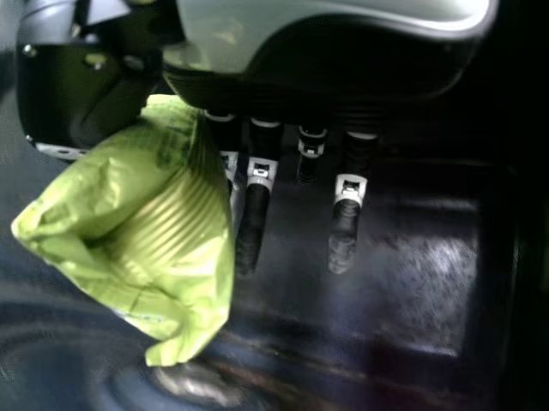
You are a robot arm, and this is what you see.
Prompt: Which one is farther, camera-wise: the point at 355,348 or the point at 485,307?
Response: the point at 355,348

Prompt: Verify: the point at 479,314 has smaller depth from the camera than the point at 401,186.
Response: yes

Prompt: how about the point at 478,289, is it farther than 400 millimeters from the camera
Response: no

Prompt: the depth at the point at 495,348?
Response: 181 millimeters

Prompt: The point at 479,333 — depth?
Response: 195 millimeters

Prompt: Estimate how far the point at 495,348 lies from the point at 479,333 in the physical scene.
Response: 19 millimeters

